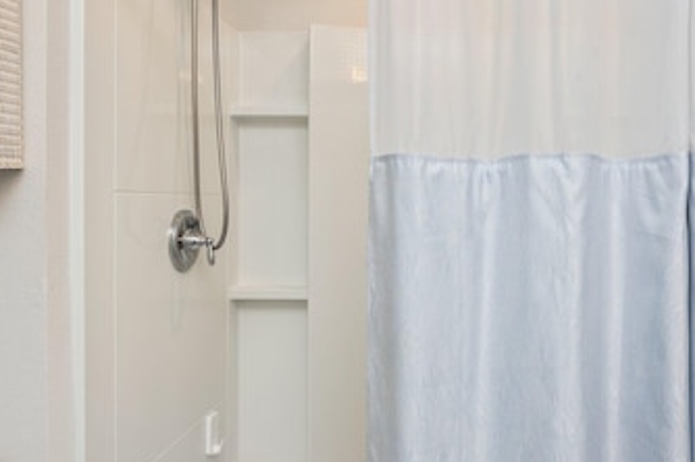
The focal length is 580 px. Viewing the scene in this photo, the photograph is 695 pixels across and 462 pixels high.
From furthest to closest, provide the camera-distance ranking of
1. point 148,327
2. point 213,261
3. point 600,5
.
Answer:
point 213,261, point 148,327, point 600,5

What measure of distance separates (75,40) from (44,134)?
0.23 m

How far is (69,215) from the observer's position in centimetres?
137

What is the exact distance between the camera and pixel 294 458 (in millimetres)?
2265

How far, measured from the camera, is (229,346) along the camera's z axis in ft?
7.32

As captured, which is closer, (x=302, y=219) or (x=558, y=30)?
(x=558, y=30)

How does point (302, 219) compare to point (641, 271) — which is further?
point (302, 219)

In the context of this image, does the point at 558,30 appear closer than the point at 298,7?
Yes

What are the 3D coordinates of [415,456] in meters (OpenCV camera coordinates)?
(0.15, 0.47, 1.21)

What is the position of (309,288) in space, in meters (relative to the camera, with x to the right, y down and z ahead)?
(-0.12, 0.20, 2.11)

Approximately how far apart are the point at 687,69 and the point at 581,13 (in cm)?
25

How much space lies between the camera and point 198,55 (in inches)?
76.9

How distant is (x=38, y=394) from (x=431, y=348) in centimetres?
81

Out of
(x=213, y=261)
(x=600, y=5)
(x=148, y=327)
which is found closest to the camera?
(x=600, y=5)

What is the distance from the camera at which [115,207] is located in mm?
1518

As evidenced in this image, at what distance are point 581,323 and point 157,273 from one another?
1.15m

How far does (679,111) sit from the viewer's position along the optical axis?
110 cm

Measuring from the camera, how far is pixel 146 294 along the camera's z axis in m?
1.66

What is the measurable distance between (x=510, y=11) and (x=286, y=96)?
1.16 m

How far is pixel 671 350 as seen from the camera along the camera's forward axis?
1.11 metres

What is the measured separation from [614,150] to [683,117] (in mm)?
153

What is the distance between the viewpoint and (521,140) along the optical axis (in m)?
1.19

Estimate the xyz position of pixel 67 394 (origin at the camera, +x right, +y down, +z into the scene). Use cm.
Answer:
(-59, 35, 137)
